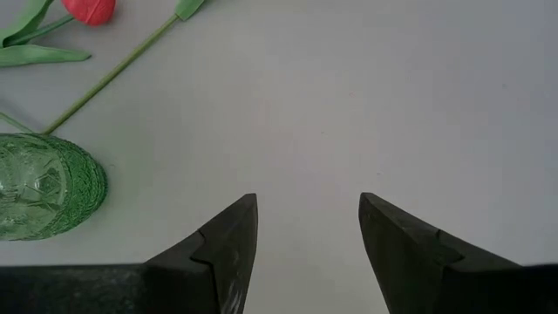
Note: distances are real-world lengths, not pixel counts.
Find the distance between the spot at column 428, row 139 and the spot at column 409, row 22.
That's roughly 10.9 cm.

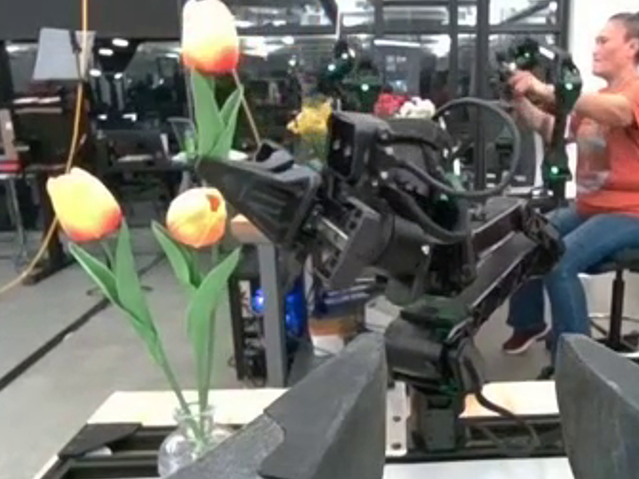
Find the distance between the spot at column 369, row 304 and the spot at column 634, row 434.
That's roughly 256.7 cm.

